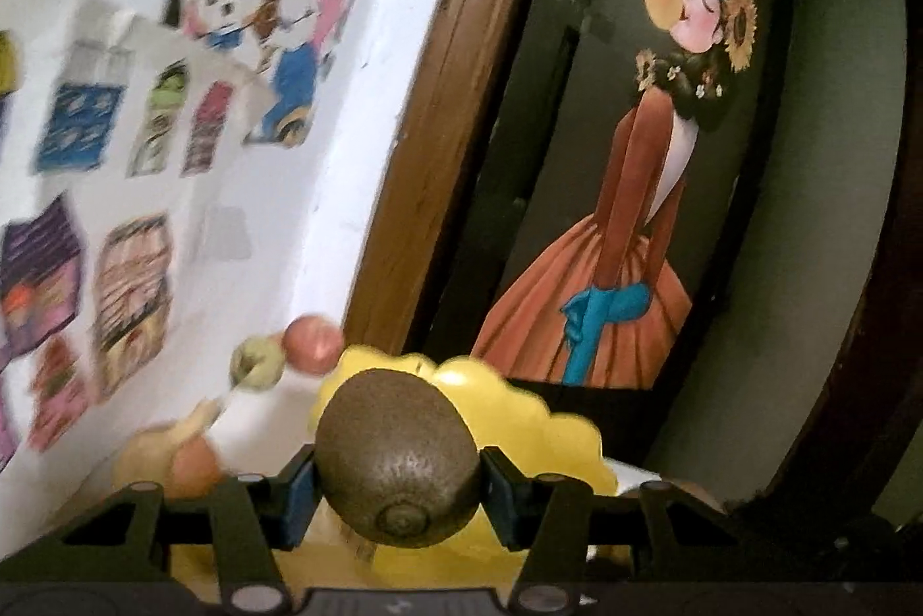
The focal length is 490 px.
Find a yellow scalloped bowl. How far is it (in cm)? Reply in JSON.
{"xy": [507, 417], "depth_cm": 39.0}
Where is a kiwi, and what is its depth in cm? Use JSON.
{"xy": [397, 459], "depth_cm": 12.5}
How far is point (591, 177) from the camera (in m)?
0.79
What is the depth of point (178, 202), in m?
0.27
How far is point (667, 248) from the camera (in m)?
0.93
